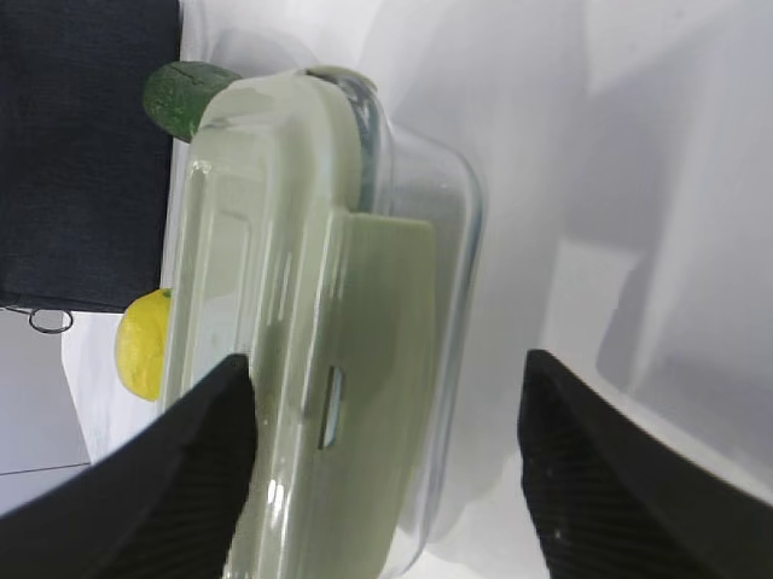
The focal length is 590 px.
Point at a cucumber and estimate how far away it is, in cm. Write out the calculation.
Location: (181, 89)
Endpoints: (157, 124), (206, 63)
Size in pixels = √((206 − 157)² + (124 − 63)²) = 78 px
Real size ≈ 4.0 cm
Depth = focal length × real size / size in pixels = 590 × 4.0 / 78 = 30.3 cm
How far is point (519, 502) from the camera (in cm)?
15.7
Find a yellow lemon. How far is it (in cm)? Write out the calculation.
Location: (140, 340)
Endpoints: (134, 393), (146, 296)
Size in pixels = √((146 − 134)² + (393 − 296)²) = 98 px
Real size ≈ 5.6 cm
Depth = focal length × real size / size in pixels = 590 × 5.6 / 98 = 33.7 cm
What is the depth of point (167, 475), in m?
0.076
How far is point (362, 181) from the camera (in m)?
0.128
